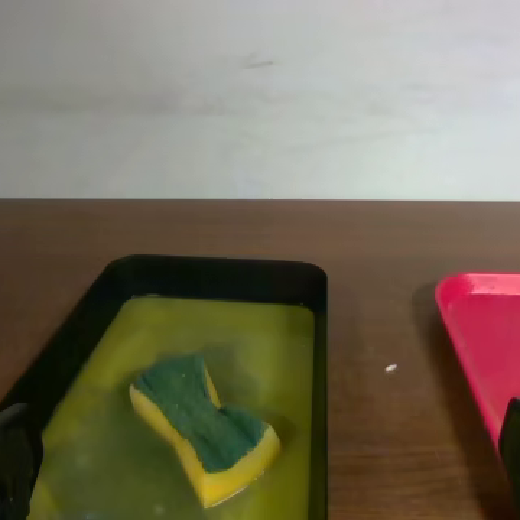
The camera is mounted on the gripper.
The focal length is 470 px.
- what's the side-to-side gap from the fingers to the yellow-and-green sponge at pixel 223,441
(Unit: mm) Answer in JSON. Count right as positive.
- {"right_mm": -27}
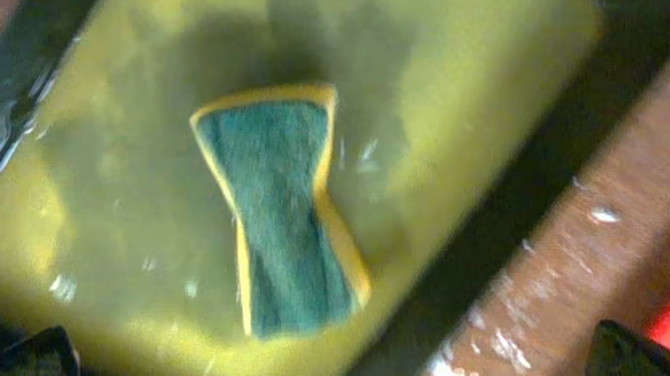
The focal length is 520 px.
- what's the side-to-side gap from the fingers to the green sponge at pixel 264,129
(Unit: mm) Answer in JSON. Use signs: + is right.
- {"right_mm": -24}
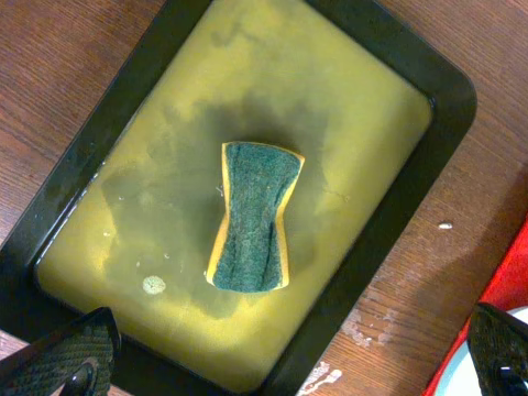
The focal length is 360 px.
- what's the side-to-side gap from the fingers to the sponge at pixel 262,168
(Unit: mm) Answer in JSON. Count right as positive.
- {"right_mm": -19}
